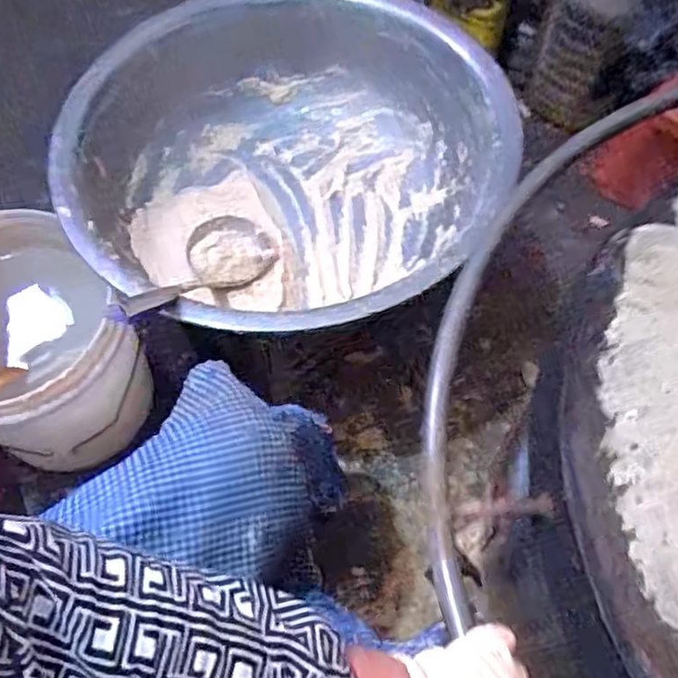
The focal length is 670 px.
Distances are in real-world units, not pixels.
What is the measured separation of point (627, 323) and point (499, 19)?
90.0cm

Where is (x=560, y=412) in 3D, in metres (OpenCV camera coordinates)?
(0.148, 0.052, 0.465)

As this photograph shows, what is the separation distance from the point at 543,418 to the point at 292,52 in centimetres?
68.4

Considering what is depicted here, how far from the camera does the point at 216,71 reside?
36.89 inches

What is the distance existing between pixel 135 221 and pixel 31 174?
2.318 ft

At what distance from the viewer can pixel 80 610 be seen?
0.29m

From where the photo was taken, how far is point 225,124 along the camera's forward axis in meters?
0.96

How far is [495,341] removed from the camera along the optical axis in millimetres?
508

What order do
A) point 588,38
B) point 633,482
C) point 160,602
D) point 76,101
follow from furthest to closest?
point 588,38, point 76,101, point 633,482, point 160,602

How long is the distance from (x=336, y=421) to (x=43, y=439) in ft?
1.41

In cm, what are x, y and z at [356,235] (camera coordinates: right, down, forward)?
(1.8, -13.2, 89.0)

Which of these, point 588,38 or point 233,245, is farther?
point 588,38

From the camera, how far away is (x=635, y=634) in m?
0.40

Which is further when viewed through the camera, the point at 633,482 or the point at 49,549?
the point at 633,482

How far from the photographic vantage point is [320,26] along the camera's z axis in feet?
3.03

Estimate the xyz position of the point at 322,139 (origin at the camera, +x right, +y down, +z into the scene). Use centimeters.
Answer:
(-3.0, -27.9, 97.1)

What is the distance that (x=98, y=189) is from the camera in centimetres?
81.3

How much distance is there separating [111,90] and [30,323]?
313 millimetres

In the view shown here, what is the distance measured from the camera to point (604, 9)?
1136 millimetres

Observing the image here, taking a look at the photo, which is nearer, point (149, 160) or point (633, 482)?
point (633, 482)

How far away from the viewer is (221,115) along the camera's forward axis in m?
0.96

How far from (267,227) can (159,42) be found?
11.03 inches

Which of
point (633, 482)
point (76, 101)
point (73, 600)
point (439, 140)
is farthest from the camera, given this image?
point (439, 140)
